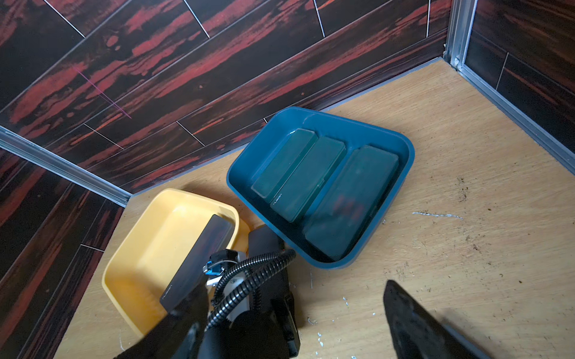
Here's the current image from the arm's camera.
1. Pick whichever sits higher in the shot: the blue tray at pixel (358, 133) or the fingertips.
The blue tray at pixel (358, 133).
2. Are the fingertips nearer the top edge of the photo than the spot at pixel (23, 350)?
Yes.
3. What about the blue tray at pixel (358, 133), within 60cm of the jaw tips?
Yes.
